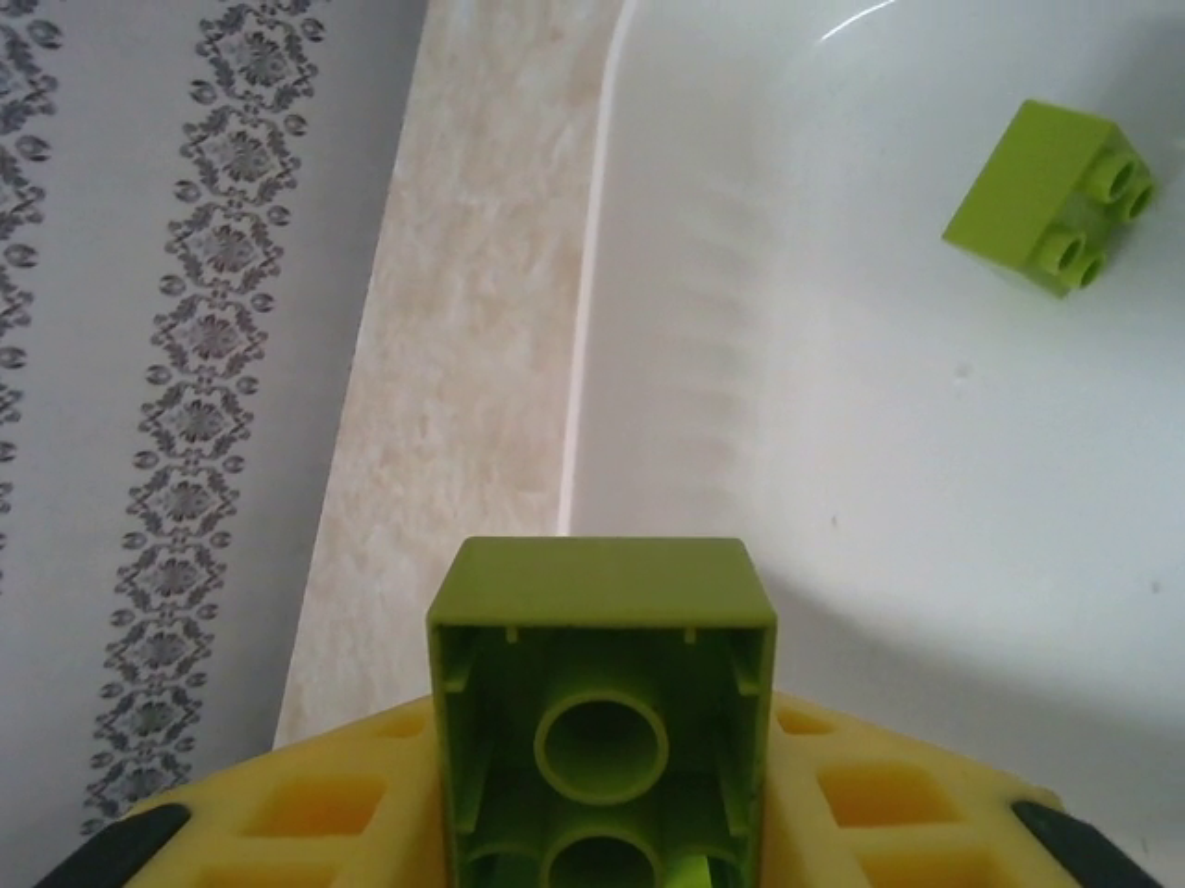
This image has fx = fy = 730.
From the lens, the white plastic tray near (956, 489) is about 7.4 inches away.
